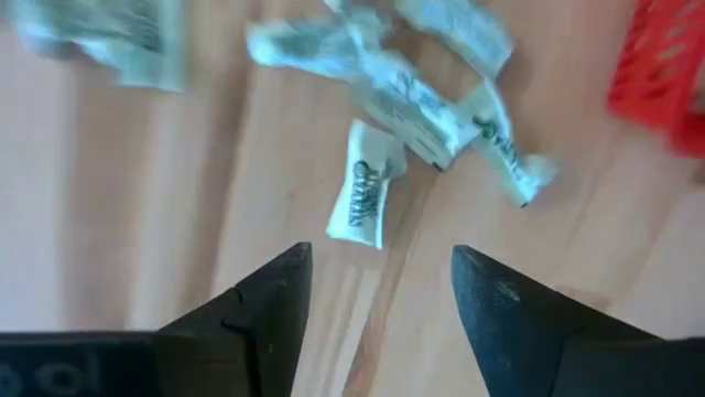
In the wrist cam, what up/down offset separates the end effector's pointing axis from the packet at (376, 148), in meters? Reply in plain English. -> On the wrist cam picture, the packet at (376, 148) is away from where the fingers aim, vertically, by 0.021 m up.
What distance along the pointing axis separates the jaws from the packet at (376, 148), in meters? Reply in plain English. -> Along the tool axis, the packet at (376, 148) sits beyond the tool tip by 0.073 m.
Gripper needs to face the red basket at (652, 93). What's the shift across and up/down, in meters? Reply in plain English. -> The horizontal and vertical correction to target the red basket at (652, 93) is 0.100 m to the right and 0.048 m up.
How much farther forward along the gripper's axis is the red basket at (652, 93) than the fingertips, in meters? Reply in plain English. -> Moving straight along its axis, the tool tip reaches the level of the red basket at (652, 93) after 0.041 m.
